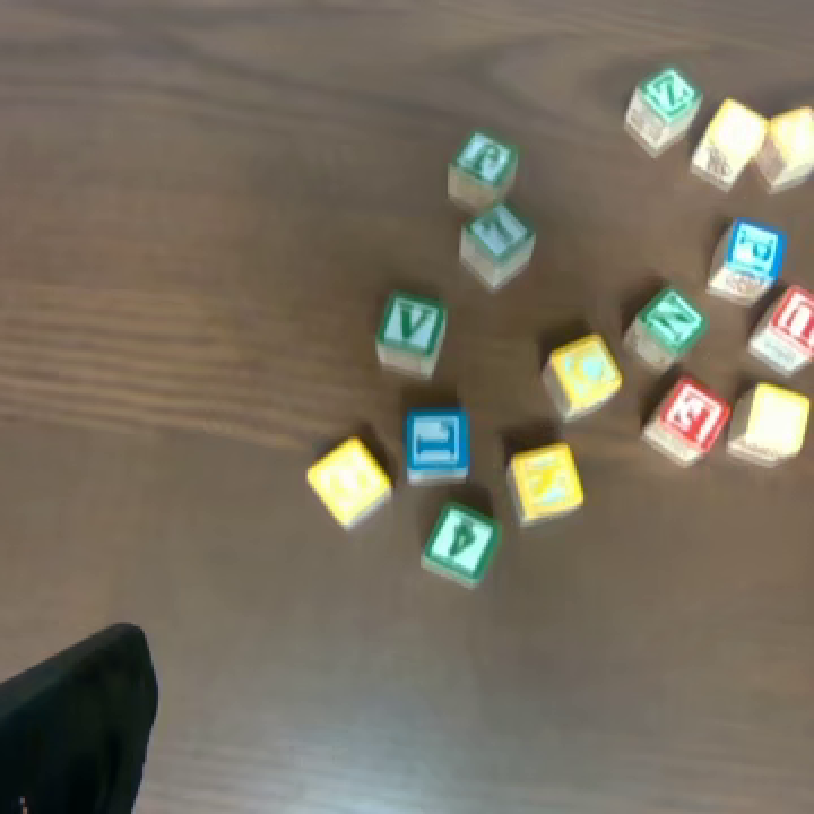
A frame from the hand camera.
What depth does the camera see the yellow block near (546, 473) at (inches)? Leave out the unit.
14.3
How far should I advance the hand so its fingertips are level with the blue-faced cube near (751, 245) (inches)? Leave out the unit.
13.2
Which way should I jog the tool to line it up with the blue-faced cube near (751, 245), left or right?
right
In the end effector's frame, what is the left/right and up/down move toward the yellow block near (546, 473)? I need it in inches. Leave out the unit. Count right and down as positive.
0.9, 4.6
